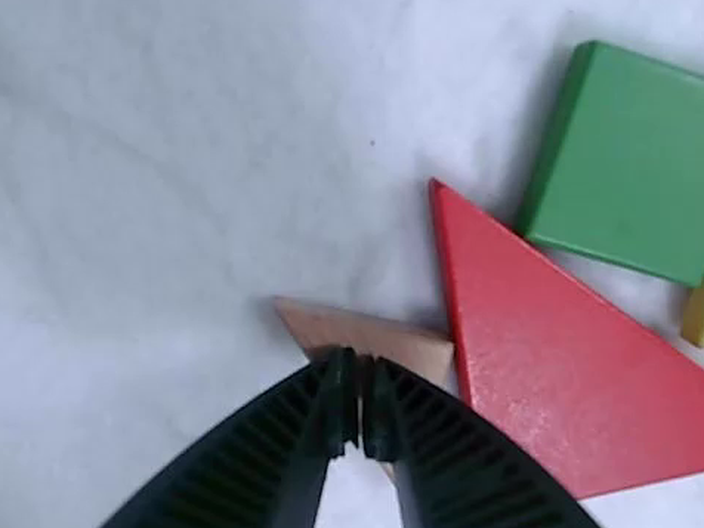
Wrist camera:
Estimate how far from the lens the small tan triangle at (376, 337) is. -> I'd estimate 12.3 cm.
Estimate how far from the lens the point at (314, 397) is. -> I'd estimate 11.3 cm.
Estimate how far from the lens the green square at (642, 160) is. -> I'd estimate 11.3 cm.
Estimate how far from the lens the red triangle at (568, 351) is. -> I'd estimate 12.4 cm.
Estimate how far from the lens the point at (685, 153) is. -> I'd estimate 11.3 cm.
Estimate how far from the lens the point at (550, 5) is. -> I'd estimate 11.7 cm.
